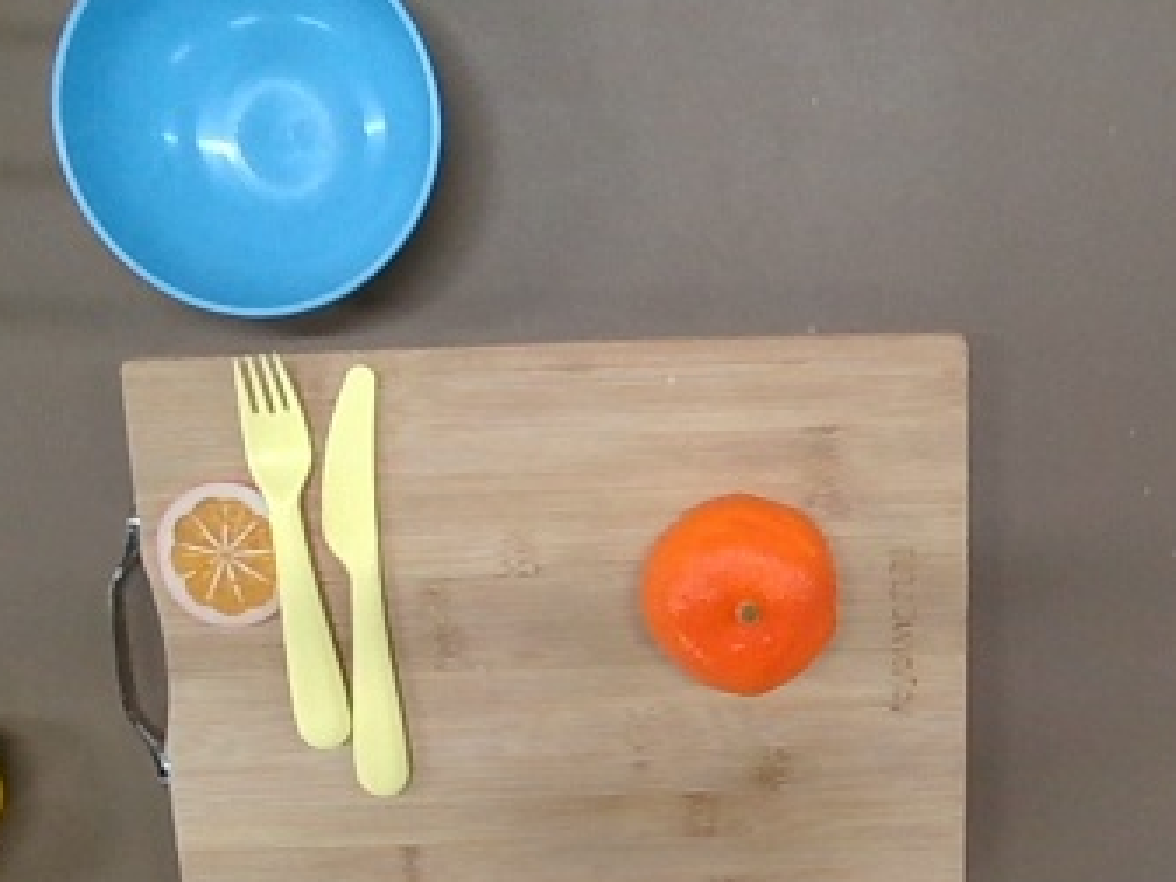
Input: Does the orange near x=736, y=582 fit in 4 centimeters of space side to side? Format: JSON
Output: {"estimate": false}
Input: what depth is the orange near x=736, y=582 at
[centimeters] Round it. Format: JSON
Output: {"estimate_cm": 49}
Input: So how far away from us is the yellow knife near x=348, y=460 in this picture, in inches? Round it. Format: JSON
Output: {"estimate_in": 21}
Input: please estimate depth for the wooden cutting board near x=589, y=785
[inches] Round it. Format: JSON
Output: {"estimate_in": 22}
